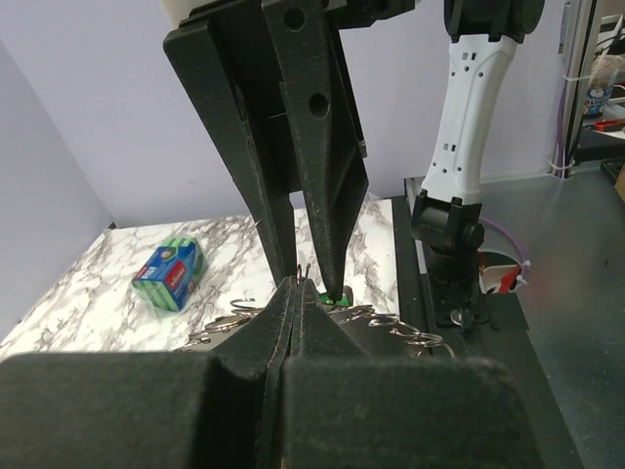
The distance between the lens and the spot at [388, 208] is 776 millimetres.
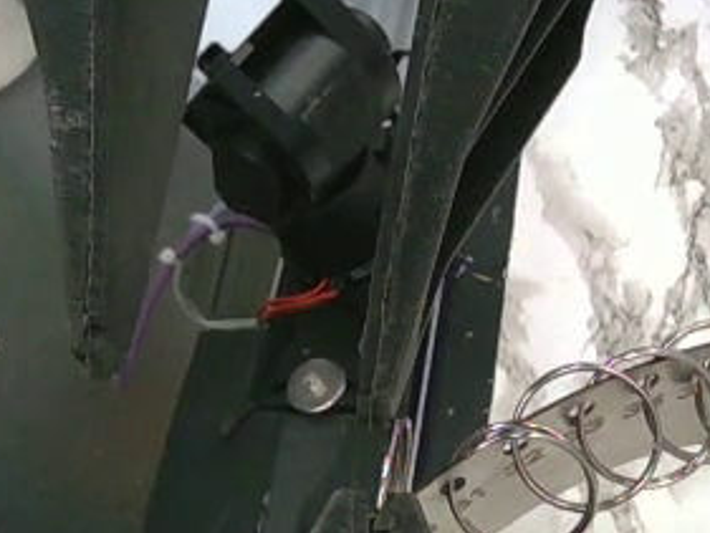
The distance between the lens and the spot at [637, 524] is 394 millimetres.
